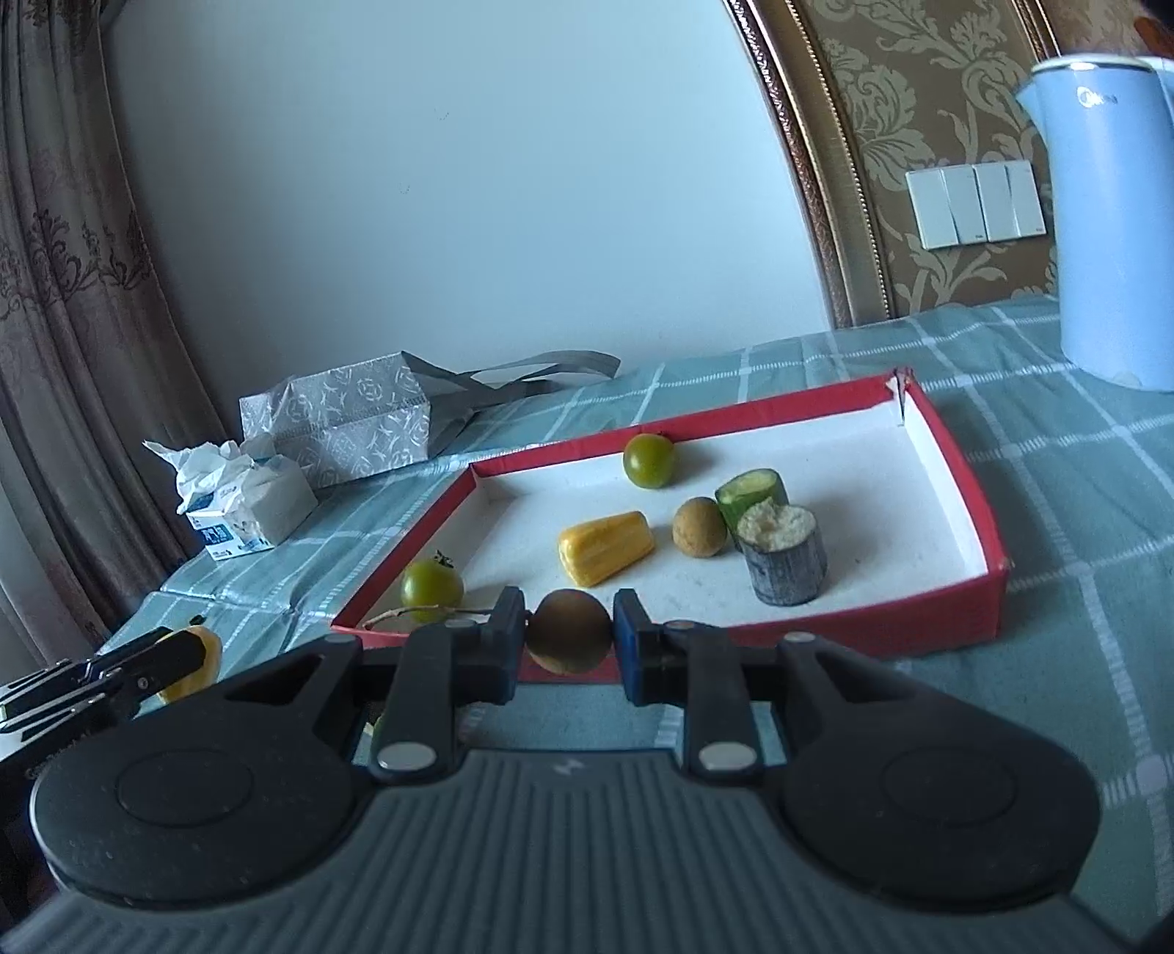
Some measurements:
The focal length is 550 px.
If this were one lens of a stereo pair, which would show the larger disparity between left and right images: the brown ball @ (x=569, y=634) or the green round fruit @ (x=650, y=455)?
the brown ball
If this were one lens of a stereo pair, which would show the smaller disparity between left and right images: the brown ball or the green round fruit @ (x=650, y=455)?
the green round fruit
